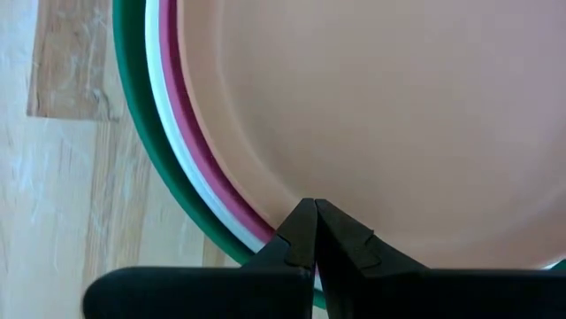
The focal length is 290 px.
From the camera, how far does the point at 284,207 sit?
118mm

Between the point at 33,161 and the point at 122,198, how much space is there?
0.152ft

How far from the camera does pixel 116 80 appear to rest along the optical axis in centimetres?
14.7

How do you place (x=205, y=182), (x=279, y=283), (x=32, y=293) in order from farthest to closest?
1. (x=32, y=293)
2. (x=205, y=182)
3. (x=279, y=283)

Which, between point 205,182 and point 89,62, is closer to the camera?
point 205,182

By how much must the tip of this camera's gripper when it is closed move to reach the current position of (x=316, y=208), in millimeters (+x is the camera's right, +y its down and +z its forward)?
(0, -4, -16)

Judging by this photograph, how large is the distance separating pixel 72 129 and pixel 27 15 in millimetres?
61

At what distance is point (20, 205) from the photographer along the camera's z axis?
0.138m

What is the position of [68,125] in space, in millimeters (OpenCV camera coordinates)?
(-109, -19, 142)

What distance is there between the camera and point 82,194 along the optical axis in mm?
142

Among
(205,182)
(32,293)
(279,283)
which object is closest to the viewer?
(279,283)

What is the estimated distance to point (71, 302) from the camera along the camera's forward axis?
0.139 metres

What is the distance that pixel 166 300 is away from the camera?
35mm

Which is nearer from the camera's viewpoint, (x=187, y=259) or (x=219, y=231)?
(x=219, y=231)

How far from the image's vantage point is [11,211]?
13.8 centimetres

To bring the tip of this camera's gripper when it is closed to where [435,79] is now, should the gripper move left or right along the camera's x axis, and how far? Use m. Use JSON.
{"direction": "right", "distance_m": 0.054}

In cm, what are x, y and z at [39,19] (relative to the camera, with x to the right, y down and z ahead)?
(-12.4, -7.2, 14.3)

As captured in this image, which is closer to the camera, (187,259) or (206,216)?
(206,216)

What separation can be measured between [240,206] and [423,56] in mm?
98

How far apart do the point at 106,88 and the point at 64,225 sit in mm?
72

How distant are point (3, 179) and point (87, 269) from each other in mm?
59

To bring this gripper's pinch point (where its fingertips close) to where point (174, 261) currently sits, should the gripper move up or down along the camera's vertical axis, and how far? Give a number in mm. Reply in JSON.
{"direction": "down", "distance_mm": 32}

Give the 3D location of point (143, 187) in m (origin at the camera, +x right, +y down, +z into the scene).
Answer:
(-0.072, 0.013, 0.145)

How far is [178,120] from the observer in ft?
0.359

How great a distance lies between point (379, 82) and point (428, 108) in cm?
2.4

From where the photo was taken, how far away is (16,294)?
13.6 cm

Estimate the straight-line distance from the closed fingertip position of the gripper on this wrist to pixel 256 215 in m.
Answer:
0.022
